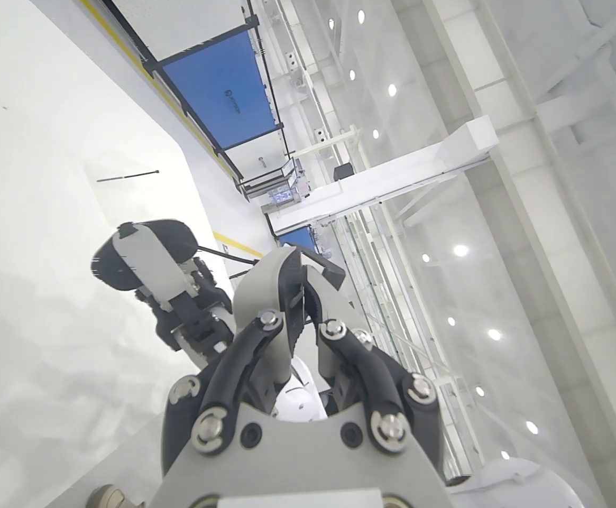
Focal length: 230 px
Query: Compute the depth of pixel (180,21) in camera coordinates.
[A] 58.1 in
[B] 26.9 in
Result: [A]
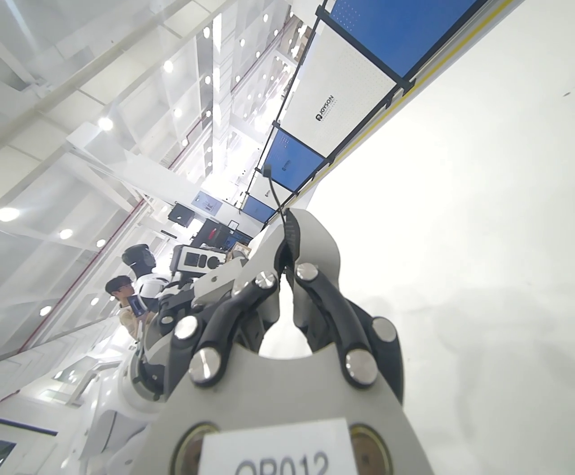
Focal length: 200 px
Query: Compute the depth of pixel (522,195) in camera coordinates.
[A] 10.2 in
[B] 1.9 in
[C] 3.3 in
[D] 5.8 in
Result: [D]
